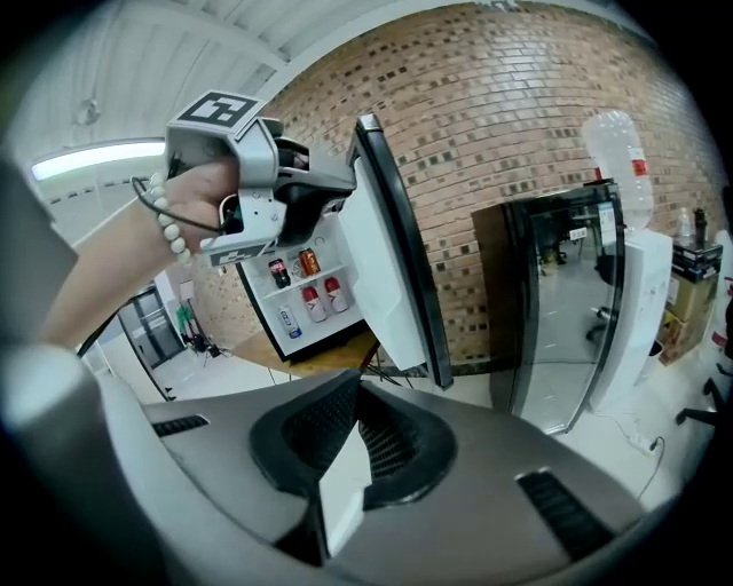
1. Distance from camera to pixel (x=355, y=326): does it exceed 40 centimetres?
yep
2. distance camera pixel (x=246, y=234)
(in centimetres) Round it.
about 11 centimetres
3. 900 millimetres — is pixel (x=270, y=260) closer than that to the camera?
yep
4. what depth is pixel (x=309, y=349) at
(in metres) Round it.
about 0.61 metres
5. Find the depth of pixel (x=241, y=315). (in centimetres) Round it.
about 210 centimetres
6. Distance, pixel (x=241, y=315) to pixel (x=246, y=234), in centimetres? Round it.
about 260 centimetres
